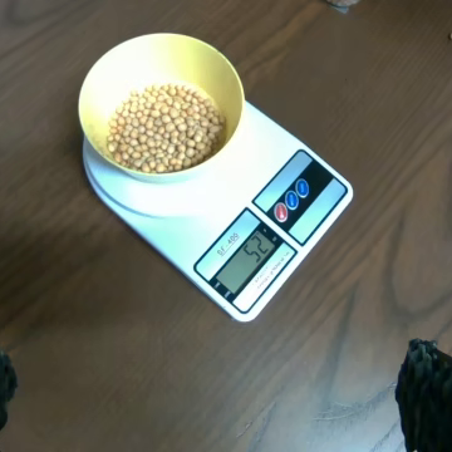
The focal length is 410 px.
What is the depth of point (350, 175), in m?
0.367
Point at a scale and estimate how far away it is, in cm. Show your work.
Pixel: (235, 224)
Endpoints: (154, 247), (265, 116)
Apparent span = √((265 - 154)² + (247 - 116)²) = 172 px
True span ≈ 15.0 cm
Distance = focal length × true span / apparent span = 410 × 15.0 / 172 = 35.8 cm
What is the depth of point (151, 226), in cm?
32.3
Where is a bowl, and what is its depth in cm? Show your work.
Pixel: (162, 57)
Endpoints: (97, 62), (225, 147)
Apparent span = √((225 - 97)² + (147 - 62)²) = 154 px
True span ≈ 11.5 cm
Distance = focal length × true span / apparent span = 410 × 11.5 / 154 = 30.6 cm
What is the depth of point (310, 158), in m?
0.349
